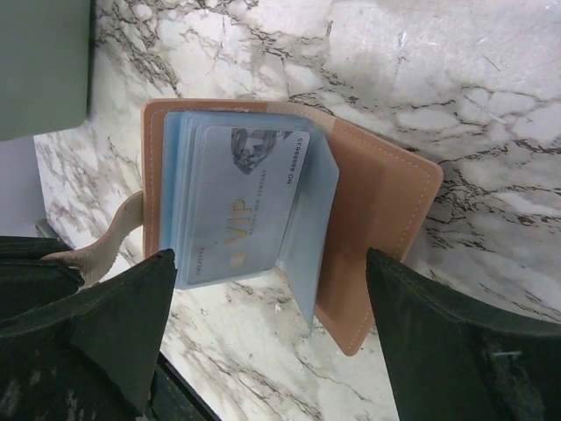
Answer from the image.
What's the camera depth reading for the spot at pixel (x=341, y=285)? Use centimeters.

~17.5 cm

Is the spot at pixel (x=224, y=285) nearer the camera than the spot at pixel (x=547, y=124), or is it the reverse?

the spot at pixel (x=547, y=124)

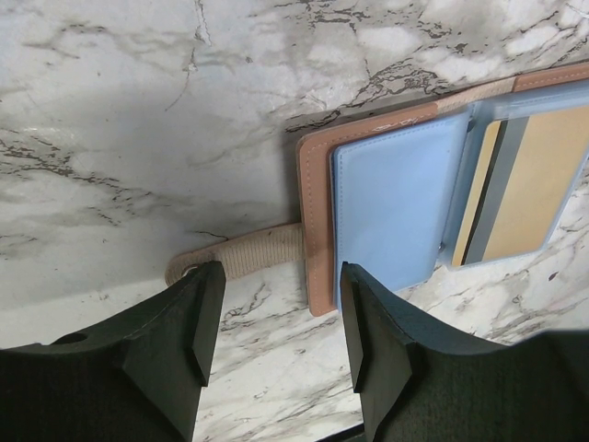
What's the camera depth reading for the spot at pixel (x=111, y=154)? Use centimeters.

~11.4 cm

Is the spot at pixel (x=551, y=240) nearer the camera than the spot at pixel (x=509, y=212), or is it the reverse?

the spot at pixel (x=509, y=212)

